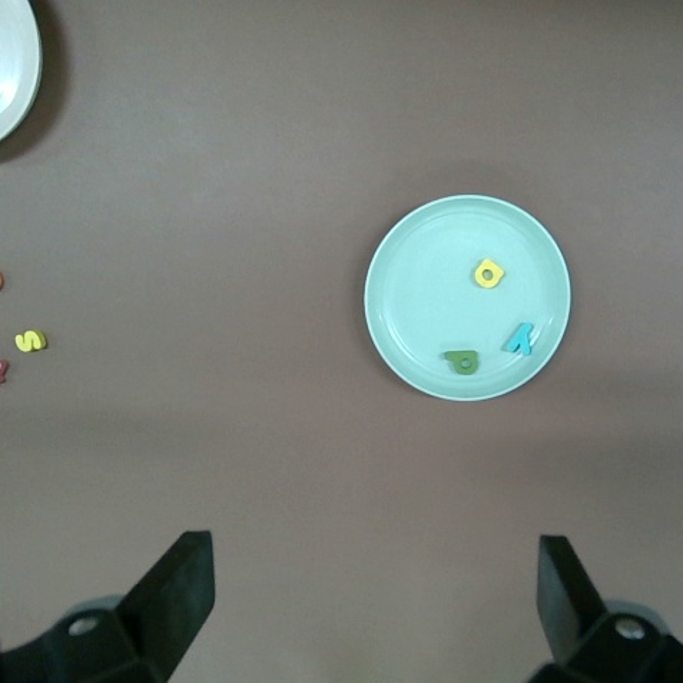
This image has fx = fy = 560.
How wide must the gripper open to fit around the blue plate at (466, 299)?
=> 20 cm
